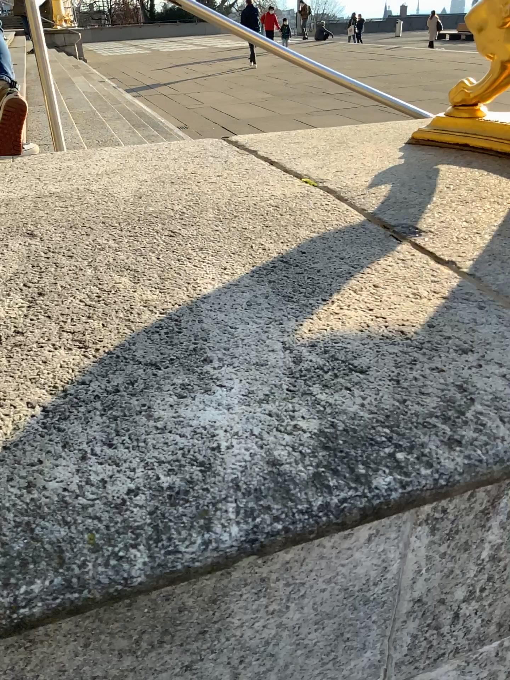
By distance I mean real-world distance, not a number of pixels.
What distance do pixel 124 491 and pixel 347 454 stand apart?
0.61ft

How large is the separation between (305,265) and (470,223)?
33cm

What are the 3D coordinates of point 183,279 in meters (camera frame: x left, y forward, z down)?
(0.09, 0.75, -0.07)

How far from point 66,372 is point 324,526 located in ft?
1.00

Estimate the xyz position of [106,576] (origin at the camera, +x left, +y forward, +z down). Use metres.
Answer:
(0.10, 0.39, 0.17)

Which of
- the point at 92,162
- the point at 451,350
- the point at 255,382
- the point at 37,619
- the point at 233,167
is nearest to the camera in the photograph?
the point at 37,619

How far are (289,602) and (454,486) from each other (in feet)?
1.00

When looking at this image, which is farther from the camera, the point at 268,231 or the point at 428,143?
the point at 428,143

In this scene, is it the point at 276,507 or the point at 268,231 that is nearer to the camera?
the point at 276,507

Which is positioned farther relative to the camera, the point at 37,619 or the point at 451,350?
the point at 451,350

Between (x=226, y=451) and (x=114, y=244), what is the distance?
19.2 inches

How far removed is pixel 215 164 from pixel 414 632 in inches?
40.2

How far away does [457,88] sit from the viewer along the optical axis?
142 centimetres

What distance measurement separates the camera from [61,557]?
0.40 meters

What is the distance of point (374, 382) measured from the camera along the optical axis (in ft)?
1.83

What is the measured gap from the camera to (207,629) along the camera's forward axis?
63 centimetres

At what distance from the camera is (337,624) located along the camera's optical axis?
0.72m

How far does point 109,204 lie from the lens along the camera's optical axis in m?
1.04

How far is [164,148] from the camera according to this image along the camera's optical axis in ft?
4.98

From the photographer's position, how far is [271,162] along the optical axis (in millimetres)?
1346

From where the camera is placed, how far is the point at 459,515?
70cm

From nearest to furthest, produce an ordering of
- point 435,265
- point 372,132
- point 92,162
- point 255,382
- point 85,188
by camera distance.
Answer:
point 255,382, point 435,265, point 85,188, point 92,162, point 372,132

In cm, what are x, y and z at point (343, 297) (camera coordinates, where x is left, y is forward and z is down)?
(-11, 70, -4)
